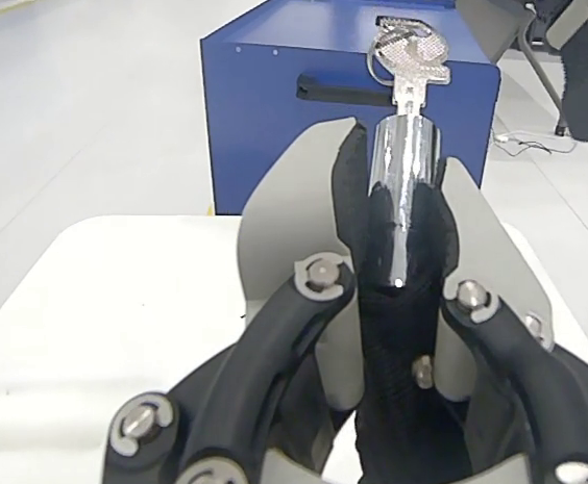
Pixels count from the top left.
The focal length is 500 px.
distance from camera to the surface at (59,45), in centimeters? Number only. 354
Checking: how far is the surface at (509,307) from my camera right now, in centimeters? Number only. 8
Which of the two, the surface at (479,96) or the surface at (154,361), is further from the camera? surface at (479,96)
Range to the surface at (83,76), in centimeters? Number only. 301
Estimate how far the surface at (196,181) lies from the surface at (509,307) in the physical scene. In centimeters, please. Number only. 200
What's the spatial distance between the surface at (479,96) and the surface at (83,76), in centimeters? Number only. 289
